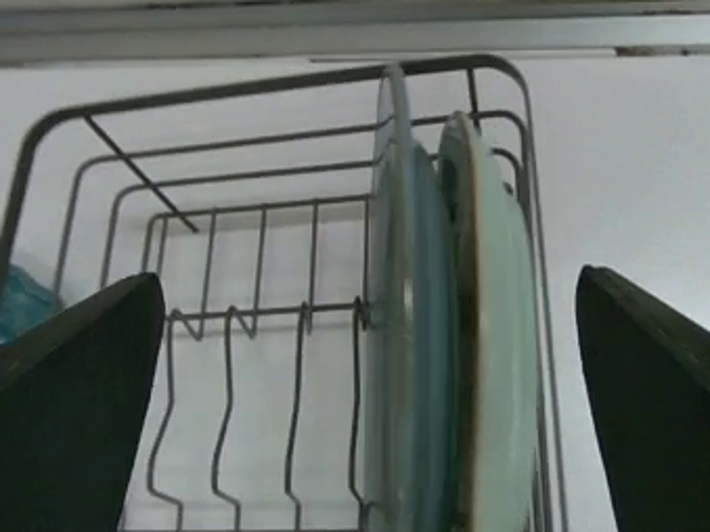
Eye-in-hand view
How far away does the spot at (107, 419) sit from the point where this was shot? It's 5.0 inches away.
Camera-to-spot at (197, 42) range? Looks like 21.9 inches.
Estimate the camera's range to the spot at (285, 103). The camera is 20.2 inches from the spot at (285, 103).
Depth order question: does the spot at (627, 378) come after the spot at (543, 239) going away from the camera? Nope
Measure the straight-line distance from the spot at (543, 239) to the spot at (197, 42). I get 10.9 inches.
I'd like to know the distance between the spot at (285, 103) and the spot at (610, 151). Best guess: 7.9 inches.
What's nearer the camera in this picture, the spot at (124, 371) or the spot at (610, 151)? The nearer one is the spot at (124, 371).
